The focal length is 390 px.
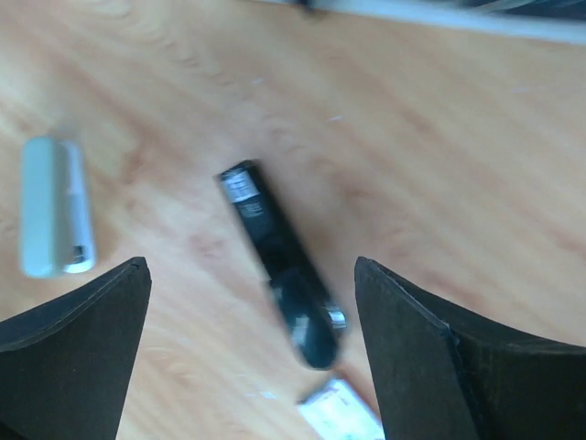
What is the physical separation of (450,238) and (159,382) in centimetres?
25.4

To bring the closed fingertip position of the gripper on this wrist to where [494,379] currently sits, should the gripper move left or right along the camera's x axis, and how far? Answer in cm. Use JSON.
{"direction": "right", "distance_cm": 5.3}

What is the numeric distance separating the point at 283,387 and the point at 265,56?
254 mm

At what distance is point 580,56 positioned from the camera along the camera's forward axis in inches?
11.14

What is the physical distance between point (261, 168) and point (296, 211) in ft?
0.14

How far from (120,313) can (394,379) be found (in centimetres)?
7.9

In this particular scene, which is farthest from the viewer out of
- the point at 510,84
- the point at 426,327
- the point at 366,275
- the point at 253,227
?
the point at 510,84

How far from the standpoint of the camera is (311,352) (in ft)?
0.79

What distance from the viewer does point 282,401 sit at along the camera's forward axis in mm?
309

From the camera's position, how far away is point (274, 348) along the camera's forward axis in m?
0.31

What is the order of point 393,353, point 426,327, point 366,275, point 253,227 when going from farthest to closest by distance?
point 253,227
point 366,275
point 393,353
point 426,327

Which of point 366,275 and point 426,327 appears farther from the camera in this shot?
point 366,275

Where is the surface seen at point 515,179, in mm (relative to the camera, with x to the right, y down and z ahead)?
(154, -28, 290)

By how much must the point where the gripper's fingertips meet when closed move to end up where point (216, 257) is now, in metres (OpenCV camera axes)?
(-0.038, 0.012, 0.156)

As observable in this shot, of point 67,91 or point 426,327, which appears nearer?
point 426,327

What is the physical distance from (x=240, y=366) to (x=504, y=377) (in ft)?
0.90

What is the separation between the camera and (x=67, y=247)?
0.27 meters

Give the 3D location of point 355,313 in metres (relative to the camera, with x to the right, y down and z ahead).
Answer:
(0.046, 0.071, 0.302)

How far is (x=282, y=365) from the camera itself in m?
0.31

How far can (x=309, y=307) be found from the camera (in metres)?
0.24

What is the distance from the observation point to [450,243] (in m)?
0.29

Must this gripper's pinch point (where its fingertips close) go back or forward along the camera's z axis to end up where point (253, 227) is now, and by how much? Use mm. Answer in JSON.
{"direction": "forward", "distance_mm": 106}

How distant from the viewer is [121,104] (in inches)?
11.78

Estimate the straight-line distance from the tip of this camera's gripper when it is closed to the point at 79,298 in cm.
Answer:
6.3

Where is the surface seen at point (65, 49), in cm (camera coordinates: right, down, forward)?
(-18.4, -13.8, 29.8)

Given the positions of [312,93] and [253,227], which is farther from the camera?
[312,93]

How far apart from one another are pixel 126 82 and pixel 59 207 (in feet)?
0.36
